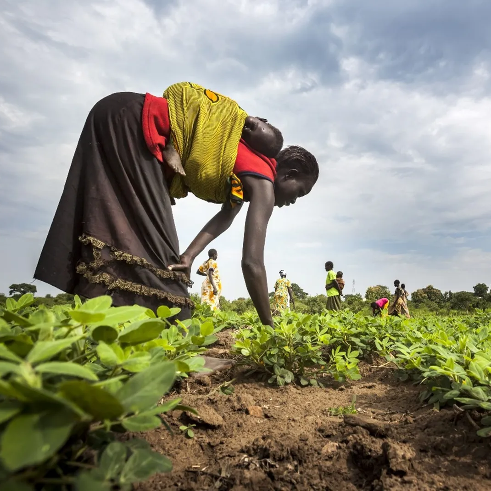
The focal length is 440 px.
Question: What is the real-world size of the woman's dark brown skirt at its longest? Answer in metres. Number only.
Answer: 0.88

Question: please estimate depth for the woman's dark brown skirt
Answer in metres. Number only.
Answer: 1.84

